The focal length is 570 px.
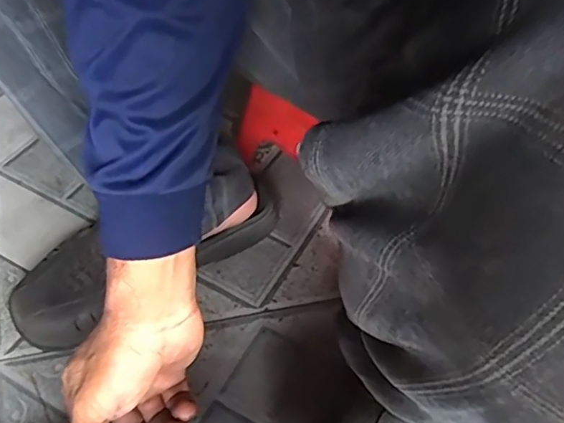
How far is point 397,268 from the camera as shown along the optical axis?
0.159 metres

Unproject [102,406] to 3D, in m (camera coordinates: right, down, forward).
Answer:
(-0.109, 0.118, 0.325)

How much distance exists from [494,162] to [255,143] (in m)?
0.508

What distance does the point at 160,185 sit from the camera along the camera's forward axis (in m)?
0.315

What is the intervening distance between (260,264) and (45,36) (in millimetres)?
304

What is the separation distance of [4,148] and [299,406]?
1.476 ft

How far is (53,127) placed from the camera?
0.423m

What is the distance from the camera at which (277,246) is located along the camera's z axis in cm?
61.2

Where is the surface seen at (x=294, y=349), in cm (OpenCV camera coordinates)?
(1.1, 13.3, 53.1)

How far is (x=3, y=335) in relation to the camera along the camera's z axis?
49.4 cm

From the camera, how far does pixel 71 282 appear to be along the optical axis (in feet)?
1.628

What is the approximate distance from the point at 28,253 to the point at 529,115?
54.5 centimetres

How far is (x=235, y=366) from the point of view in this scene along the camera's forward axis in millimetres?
511

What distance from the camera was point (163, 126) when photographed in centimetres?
31.0

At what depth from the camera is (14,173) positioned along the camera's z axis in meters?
0.629

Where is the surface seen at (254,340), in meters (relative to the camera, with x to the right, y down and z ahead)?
(-0.028, 0.126, 0.532)
